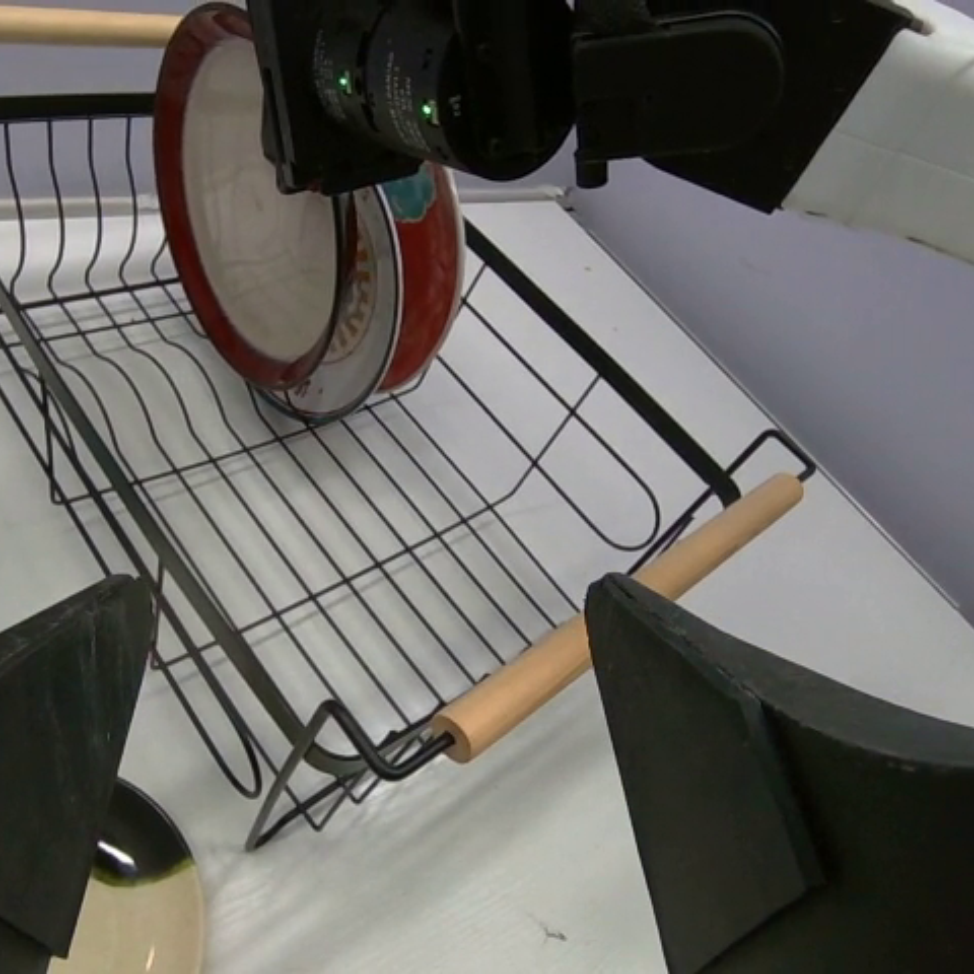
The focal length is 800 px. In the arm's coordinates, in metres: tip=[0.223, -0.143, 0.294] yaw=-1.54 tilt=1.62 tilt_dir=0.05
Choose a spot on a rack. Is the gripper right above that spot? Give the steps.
Rack: pixel (345, 569)
Going straight down, the gripper lands at: (192, 936)
Offset right in the image ≈ 0.062 m
Offset up in the image ≈ 0.220 m
Image right, in the arm's axes = (cos(yaw), sin(yaw)) = (cos(-1.54), sin(-1.54)) = (0.031, -1.000)
Image up, in the arm's axes = (-sin(yaw), cos(yaw)) = (1.000, 0.031)
Move = offset right × image right + offset up × image up = 0.062 × (0.031, -1.000) + 0.220 × (1.000, 0.031) = (0.222, -0.055) m
Goal = tip + move = (0.223, -0.143) + (0.222, -0.055) = (0.445, -0.198) m
Length of the move = √(0.222² + (-0.055)²) = 0.229 m
Lined up (within 0.02 m)? 0.229 ≥ 0.02, so no
